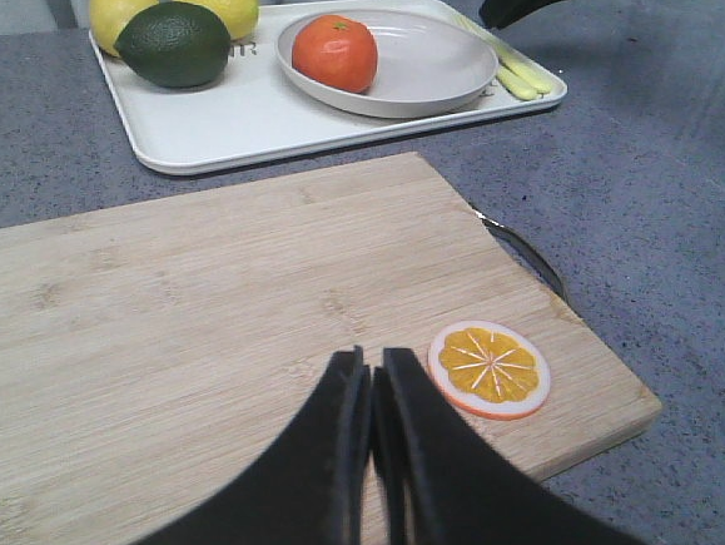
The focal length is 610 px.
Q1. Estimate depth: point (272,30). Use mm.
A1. 615

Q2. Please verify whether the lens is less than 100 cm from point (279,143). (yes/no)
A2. Yes

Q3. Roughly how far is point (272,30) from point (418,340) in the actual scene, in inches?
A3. 16.8

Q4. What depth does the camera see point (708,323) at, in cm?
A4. 35.2

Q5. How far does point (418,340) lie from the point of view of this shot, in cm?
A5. 31.4

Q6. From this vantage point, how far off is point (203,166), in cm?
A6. 41.7

